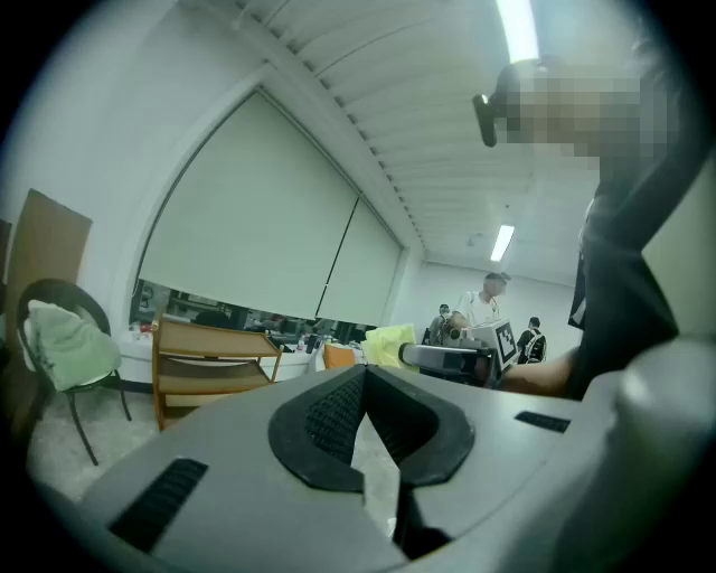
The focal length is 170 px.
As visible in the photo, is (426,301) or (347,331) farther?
(426,301)

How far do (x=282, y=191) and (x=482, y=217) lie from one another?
2.70 meters

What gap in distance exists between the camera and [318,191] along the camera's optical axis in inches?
65.91

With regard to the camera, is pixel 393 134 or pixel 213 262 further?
pixel 393 134

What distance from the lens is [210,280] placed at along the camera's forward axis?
1.03 m

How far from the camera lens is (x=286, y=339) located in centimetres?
182.3

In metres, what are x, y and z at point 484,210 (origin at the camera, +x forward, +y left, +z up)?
(2.017, -1.792, 1.052)

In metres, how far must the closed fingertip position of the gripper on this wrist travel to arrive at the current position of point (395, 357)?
0.10

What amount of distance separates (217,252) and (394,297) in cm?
296.2

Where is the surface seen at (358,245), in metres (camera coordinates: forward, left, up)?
(2.397, 0.037, 0.546)

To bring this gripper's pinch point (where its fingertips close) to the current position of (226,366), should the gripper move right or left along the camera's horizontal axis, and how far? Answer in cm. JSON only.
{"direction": "left", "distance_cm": 86.8}

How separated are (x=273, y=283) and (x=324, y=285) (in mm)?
655

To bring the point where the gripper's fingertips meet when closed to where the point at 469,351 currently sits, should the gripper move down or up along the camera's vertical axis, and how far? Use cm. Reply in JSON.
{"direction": "down", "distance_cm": 3.6}

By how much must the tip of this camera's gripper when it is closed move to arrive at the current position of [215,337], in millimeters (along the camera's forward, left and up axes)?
(624, 806, -243)

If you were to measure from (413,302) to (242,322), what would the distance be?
11.111 ft

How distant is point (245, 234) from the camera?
1195 millimetres

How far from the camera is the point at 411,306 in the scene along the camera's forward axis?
12.500 feet

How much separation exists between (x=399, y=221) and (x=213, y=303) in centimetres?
303.0

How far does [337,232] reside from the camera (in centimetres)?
201.3

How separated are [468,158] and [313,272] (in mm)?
2151

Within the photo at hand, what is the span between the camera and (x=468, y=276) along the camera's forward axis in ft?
11.32

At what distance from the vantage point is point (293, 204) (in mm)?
1484

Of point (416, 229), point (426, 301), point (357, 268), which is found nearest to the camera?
point (357, 268)

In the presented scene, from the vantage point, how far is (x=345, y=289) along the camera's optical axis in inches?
91.30

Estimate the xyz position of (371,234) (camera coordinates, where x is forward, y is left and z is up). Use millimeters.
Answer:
(2617, -172, 779)

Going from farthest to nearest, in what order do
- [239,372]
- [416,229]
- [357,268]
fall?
[416,229]
[357,268]
[239,372]

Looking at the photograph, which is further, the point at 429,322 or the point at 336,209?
the point at 429,322
